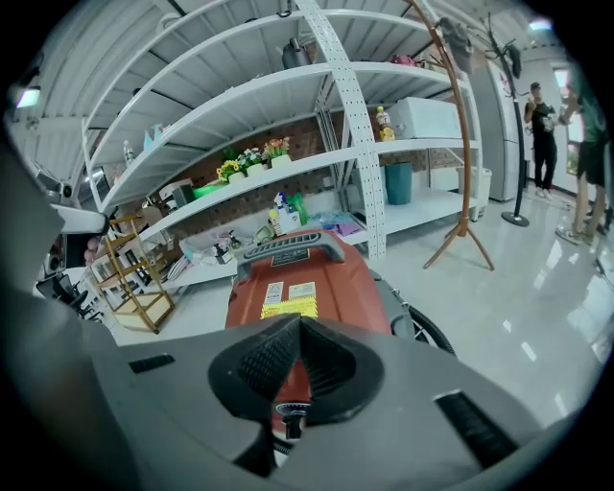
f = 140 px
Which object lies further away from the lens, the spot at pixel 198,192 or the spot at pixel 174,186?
spot at pixel 174,186
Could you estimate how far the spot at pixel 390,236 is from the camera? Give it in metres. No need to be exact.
0.95
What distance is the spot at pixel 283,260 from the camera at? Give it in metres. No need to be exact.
0.20
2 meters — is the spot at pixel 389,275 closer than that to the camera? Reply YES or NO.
YES
